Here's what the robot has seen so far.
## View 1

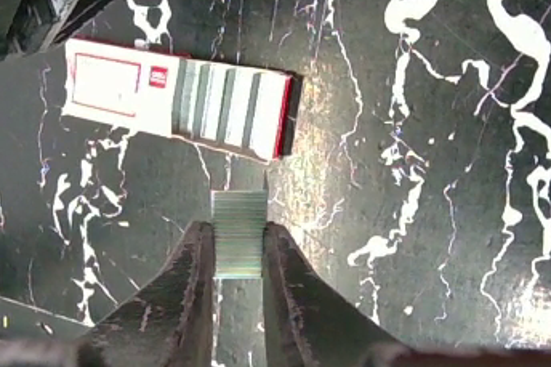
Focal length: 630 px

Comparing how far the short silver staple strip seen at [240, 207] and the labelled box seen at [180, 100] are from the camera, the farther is the labelled box.
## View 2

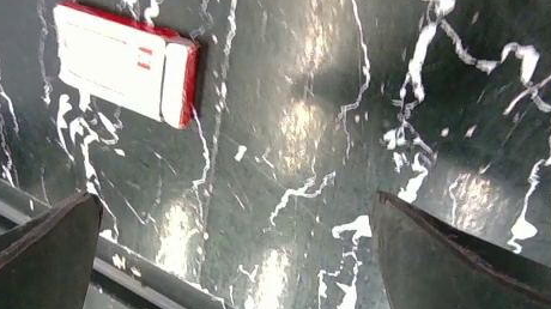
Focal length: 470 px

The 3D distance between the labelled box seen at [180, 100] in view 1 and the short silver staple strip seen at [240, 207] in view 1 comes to 6.4 inches.
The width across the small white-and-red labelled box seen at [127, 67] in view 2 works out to 1.7 inches.
